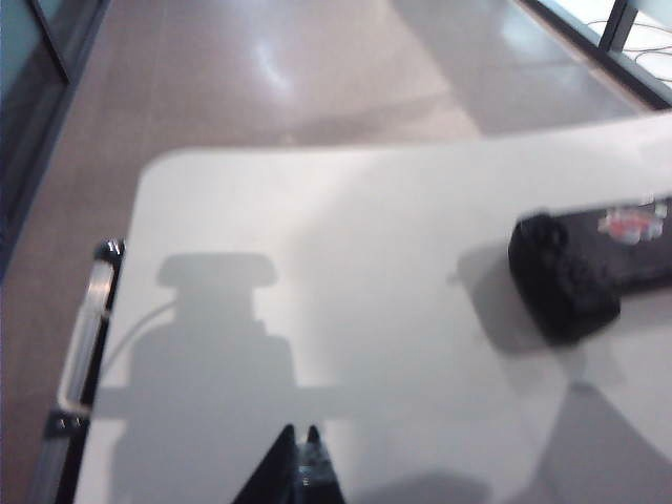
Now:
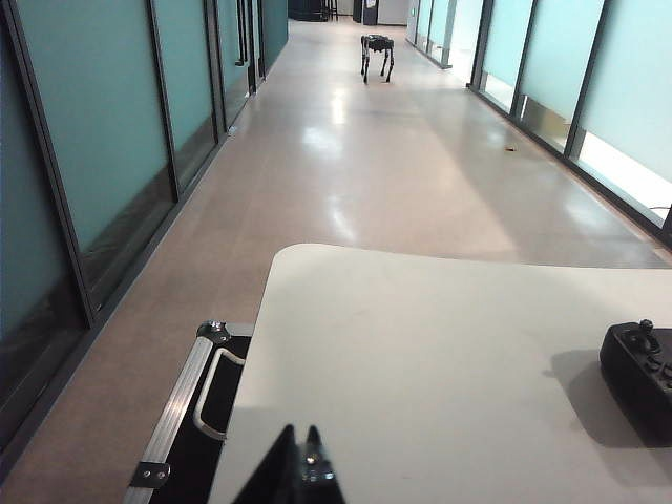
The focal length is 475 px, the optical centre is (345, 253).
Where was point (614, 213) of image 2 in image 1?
[551, 34]
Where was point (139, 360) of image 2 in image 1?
[66, 271]
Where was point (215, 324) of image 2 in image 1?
[113, 247]
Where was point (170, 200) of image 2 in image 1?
[59, 81]
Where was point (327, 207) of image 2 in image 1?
[243, 65]
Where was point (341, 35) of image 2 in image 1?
out of view
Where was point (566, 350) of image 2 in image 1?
[474, 246]
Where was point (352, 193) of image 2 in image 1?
[270, 45]
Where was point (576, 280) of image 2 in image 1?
[491, 155]
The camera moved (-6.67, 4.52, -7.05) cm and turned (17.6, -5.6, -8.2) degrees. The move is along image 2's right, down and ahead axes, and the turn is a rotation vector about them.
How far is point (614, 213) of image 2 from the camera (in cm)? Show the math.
Match in image 1: (551, 34)
Lens distortion: small
With the camera's turn undone = (551, 34) rotated by (-17.6, 5.6, 8.2) degrees = (608, 220)
Disparity in y = 220 - 213 = 7 px, too small to triangulate
Depth by eye ~ 254.8 cm
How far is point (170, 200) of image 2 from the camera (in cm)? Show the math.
Match in image 1: (59, 81)
Lens distortion: small
With the camera's turn undone = (59, 81) rotated by (-17.6, 5.6, 8.2) degrees = (150, 207)
Disparity in x = 150 - 170 = -20 px
Pixels from centre = 150 - 345 = -195 px
Depth = (focal length * move right - pixels from centre * move ahead) / disparity = (475 * (-6.67) - (-195) * (-7.05)) / (-20) = (-3168.25 - 1374.75) / (-20) = -4543 / (-20) = 227.2 cm
